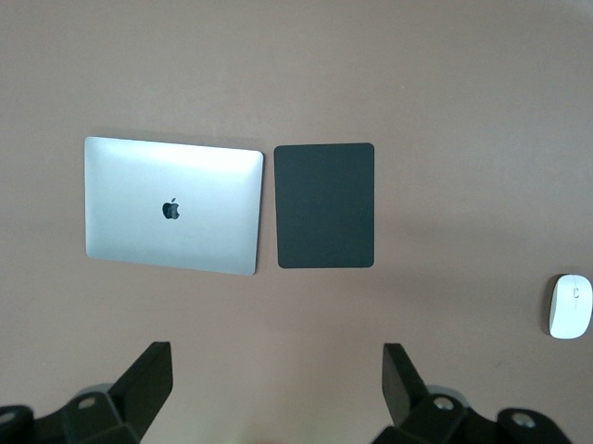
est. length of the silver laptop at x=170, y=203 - 303 millimeters
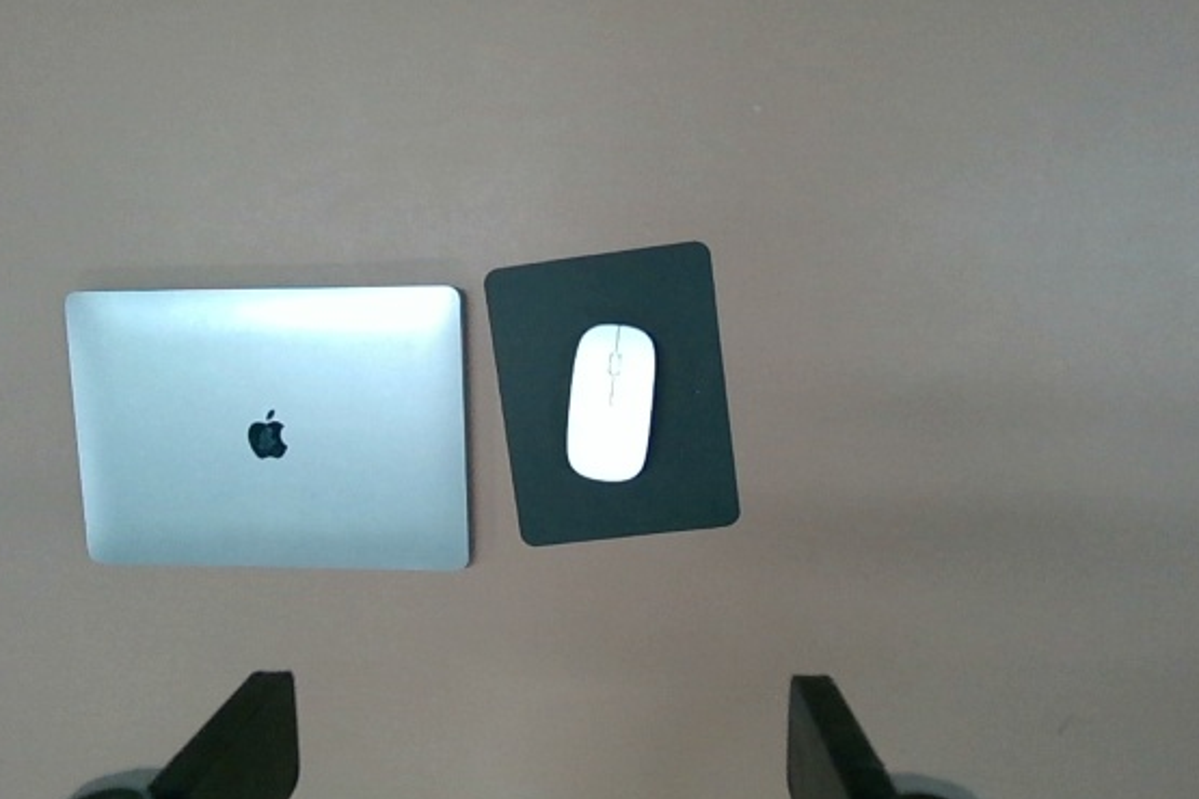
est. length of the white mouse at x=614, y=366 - 113 millimeters
